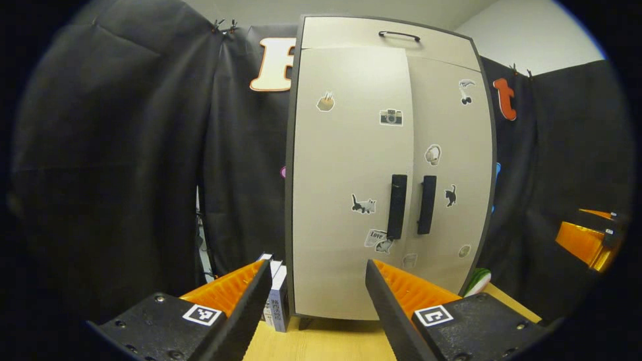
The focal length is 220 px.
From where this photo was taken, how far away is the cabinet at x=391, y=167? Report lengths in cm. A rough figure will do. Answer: 38 cm.
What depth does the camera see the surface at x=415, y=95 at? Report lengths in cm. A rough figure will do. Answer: 38 cm.
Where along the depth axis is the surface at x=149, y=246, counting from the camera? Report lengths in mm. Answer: 432 mm.
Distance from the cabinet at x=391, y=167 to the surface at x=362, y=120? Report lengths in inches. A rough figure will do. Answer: 5 in.
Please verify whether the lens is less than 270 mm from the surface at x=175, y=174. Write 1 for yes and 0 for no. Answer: 0
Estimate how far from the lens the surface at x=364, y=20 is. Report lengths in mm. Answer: 392 mm.
